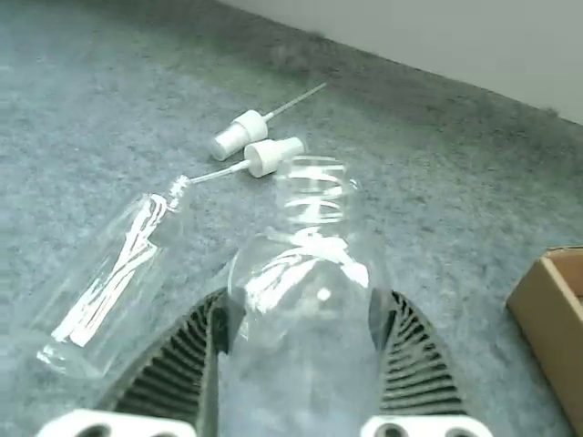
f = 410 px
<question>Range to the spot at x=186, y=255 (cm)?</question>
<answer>~23 cm</answer>
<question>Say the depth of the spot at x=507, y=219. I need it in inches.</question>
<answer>~11 in</answer>
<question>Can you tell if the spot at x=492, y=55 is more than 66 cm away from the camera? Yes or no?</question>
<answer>no</answer>
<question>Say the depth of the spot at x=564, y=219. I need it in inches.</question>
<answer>~11 in</answer>
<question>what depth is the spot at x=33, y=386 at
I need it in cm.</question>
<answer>~18 cm</answer>
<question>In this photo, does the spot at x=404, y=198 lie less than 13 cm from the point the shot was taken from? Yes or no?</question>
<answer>no</answer>
